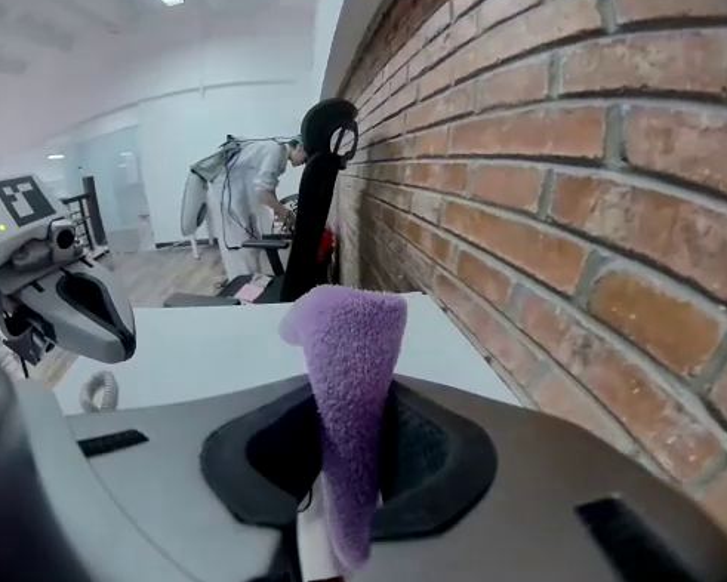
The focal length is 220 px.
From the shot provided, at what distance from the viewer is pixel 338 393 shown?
0.08m

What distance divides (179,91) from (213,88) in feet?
1.59

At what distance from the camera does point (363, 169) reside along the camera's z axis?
787 millimetres

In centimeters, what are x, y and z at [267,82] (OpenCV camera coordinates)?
(-116.1, -250.3, 188.3)

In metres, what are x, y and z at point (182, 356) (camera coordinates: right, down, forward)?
(-0.243, 0.095, 0.251)

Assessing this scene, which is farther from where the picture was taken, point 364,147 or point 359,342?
point 364,147

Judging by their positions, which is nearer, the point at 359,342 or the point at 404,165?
the point at 359,342

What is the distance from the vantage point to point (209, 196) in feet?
3.89

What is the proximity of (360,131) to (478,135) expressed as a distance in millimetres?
725

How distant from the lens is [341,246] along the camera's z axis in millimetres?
1486

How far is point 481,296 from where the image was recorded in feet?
0.93

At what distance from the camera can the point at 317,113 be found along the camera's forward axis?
1.472 ft

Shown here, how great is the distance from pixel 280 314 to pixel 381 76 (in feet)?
2.36

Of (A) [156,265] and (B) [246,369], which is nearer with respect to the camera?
(B) [246,369]

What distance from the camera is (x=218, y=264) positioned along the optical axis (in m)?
2.27

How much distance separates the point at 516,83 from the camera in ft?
0.51

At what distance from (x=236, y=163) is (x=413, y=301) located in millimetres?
1342

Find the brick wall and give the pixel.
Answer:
[590,179]
